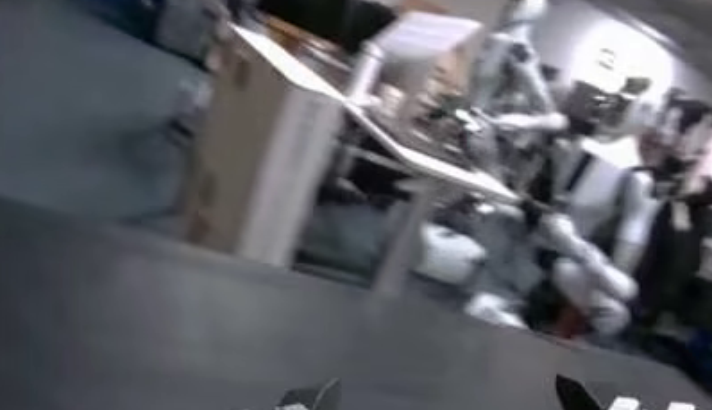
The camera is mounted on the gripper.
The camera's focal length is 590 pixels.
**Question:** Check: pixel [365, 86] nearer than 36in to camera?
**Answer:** No.

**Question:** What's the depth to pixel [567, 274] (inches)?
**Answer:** 81.5in.

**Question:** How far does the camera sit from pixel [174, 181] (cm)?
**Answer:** 304.1cm.

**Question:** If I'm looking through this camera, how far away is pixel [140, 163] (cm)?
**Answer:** 308.8cm.

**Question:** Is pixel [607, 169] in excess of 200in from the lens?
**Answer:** No.

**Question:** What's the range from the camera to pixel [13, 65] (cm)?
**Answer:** 373.5cm.

